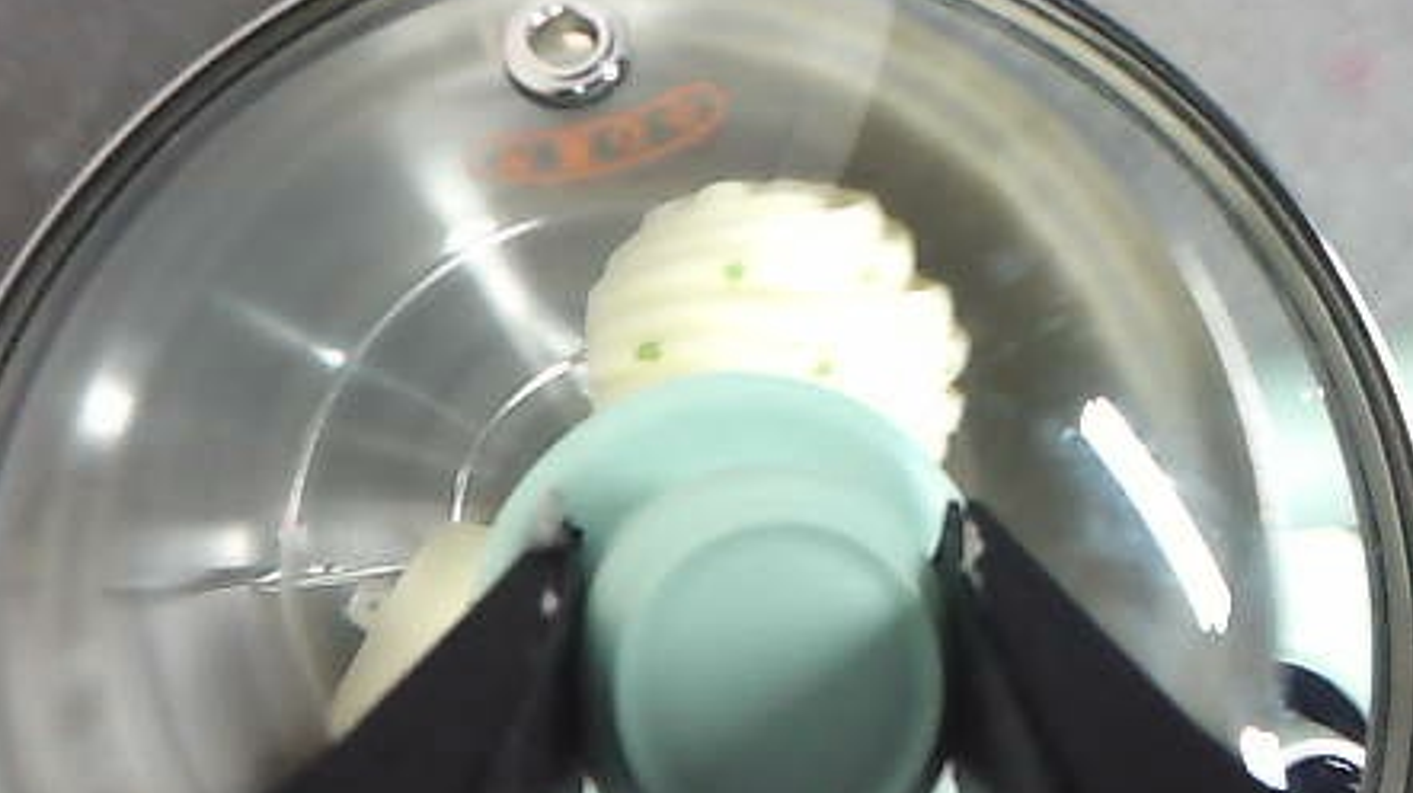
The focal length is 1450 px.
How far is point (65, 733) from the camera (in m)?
0.162
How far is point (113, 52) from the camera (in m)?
0.312
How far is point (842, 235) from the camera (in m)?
0.156
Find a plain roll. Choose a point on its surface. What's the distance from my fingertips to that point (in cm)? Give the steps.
Where the fingertips would meet: pixel (777, 564), depth ≈ 12.3 cm
Plain roll: pixel (413, 612), depth ≈ 19.6 cm
Ahead = object depth - fingertip depth = 19.6 - 12.3 = 7.3 cm
Right of the fingertips ≈ -4.8 cm
Down from the fingertips ≈ 2.4 cm
Distance = √(ahead² + right² + down²) = √(7.3² + (-4.8)² + 2.4²) = 9.1 cm
